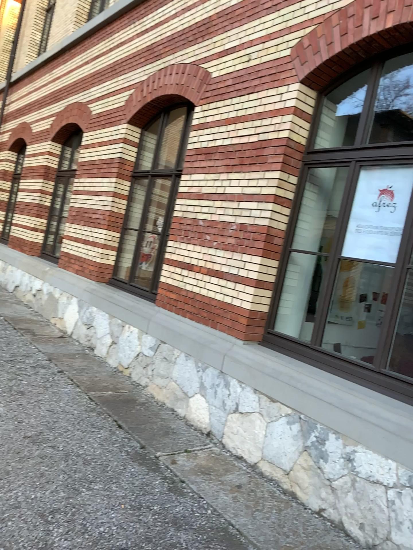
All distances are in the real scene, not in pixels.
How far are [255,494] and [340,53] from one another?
3453 millimetres

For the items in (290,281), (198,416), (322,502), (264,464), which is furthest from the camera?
(290,281)

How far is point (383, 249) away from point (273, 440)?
5.56ft

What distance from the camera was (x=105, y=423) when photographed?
3.96 meters

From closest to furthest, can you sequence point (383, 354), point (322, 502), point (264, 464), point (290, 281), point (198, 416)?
point (322, 502) → point (383, 354) → point (264, 464) → point (198, 416) → point (290, 281)

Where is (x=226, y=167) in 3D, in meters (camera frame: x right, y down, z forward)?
(0.20, -1.02, 4.56)

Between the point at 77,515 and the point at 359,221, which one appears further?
the point at 359,221

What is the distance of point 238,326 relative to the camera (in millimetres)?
4156

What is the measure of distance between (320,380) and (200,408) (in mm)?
1322

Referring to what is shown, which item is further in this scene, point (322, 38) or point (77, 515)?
point (322, 38)

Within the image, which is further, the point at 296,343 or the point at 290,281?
the point at 290,281

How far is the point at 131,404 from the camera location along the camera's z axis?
14.7ft

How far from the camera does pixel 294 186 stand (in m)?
4.11

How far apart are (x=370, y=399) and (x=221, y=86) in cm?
346

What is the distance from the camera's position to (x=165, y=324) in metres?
4.89

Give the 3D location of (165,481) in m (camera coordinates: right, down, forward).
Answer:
(-0.28, 1.48, 3.16)

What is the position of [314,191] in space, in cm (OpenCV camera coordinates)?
(102, -73, 430)

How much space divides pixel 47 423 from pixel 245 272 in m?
2.12

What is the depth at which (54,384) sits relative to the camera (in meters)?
4.64

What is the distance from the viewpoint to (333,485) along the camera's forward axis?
304 centimetres

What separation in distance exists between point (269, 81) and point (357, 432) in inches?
123

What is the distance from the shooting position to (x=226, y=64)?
481cm

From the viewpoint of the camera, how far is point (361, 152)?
3639 millimetres
